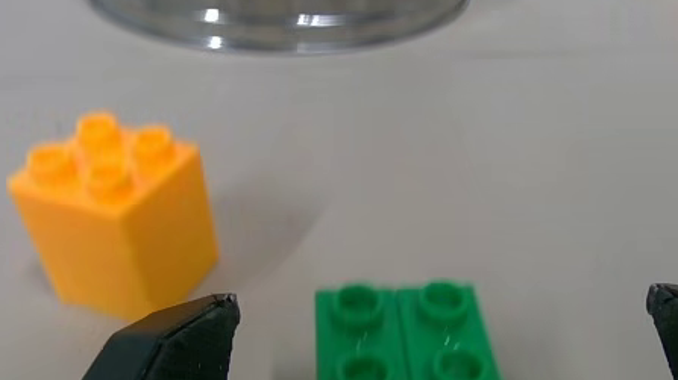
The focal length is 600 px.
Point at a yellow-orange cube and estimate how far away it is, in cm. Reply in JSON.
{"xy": [113, 202], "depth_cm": 13.2}
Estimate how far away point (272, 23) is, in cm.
27.9
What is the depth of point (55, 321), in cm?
15.9
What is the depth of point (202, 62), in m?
0.28
